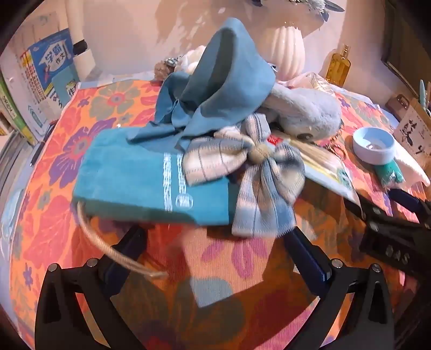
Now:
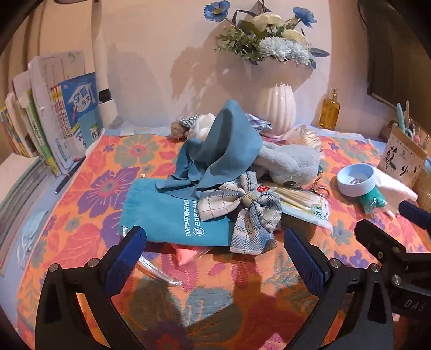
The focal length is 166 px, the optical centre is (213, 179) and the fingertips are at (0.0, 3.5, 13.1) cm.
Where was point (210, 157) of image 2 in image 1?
[201, 94]
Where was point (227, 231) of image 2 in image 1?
[227, 201]
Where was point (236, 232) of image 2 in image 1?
[241, 204]
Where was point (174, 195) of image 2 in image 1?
[151, 148]
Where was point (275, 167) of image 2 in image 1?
[291, 113]
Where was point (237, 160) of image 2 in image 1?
[241, 95]
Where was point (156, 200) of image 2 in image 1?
[126, 158]
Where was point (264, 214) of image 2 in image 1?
[282, 177]
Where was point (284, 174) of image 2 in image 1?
[302, 123]
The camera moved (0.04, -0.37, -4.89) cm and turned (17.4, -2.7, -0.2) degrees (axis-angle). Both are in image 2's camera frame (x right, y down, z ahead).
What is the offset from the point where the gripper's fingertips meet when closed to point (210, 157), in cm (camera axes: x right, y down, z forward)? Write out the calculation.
Match in image 1: (201, 94)
Lens distortion: small
Without the rotation = (201, 94) rotated by (-17.4, 2.7, 0.2) degrees = (210, 151)
Disparity in y = 151 − 157 = -6 px, too small to triangulate
Depth by eye ≈ 17.0 cm
Right of the camera = (x − centre x) × depth ÷ focal length = (210 − 213) × 17.0 ÷ 166 = -0.3 cm
Down from the camera = (y − centre y) × depth ÷ focal length = (157 − 179) × 17.0 ÷ 166 = -2.3 cm
Offset = (right, down, depth) − fingertips = (-0.3, -2.3, 17.0) − (0.0, 3.5, 13.1) = (-0.3, -5.8, 3.9) cm
Would closing now pinch that exact spot? no
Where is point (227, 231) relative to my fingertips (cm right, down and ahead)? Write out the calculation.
Match in image 1: (227, 201)
Lens distortion: too large to triangulate
Depth by eye ≈ 13.5 cm
Right of the camera ≈ 1.2 cm
Down from the camera ≈ 4.4 cm
Offset = (right, down, depth) − fingertips = (1.2, 4.4, 13.5) − (0.0, 3.5, 13.1) = (1.2, 0.9, 0.4) cm
Would closing now pinch that exact spot? yes
